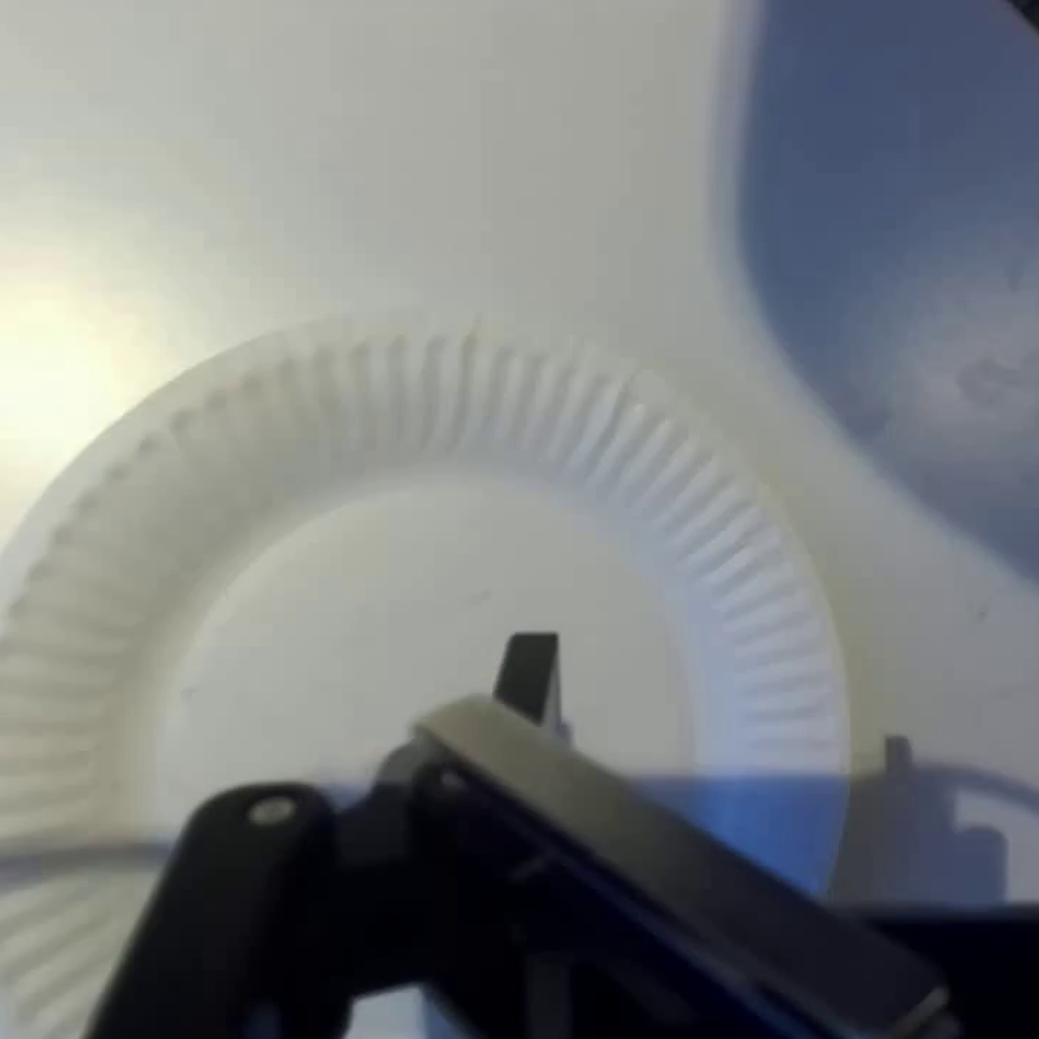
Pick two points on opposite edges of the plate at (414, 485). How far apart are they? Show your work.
Real span ≈ 21.4 cm
Opposite edges: (0, 572), (828, 613)
Apparent span = √((828 − 0)² + (613 − 572)²) = 829 px
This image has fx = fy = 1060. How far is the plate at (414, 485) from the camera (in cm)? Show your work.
Distance from the camera = focal length × real span ÷ apparent span = 1060 × 21.4 ÷ 829 = 27.4 cm
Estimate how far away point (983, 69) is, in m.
0.35
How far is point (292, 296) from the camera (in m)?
0.27
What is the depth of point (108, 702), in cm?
25.7
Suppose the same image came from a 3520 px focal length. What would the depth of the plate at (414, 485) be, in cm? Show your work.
Distance from the camera = focal length × real span ÷ apparent span = 3520 × 21.4 ÷ 829 = 90.9 cm
